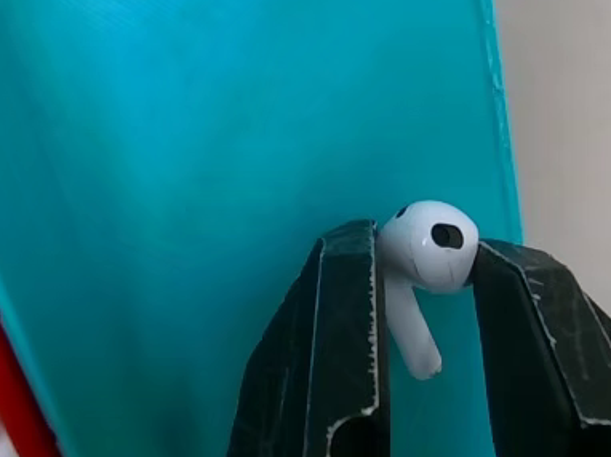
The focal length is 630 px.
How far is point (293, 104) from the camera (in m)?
0.10
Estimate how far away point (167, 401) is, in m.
0.10
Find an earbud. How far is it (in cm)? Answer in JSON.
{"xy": [424, 253], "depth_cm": 9.2}
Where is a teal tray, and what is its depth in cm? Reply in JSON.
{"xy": [181, 103], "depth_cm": 9.7}
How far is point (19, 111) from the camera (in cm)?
8.7
